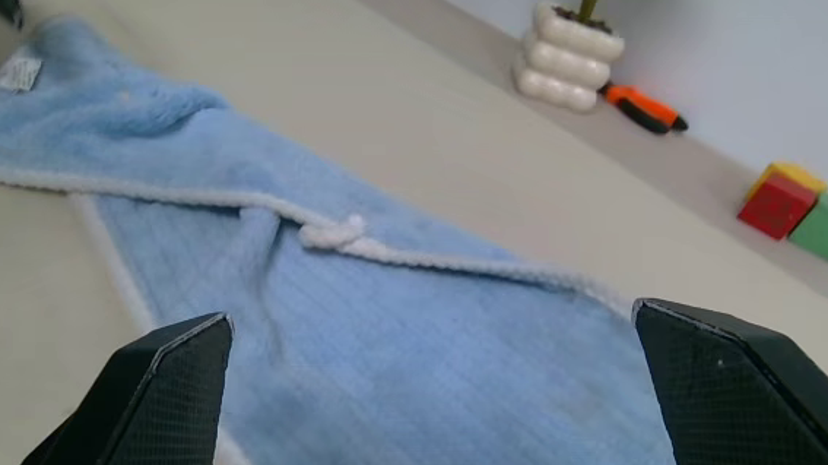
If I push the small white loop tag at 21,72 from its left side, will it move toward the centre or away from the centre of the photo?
toward the centre
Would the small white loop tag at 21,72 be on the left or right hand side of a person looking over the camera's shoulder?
left
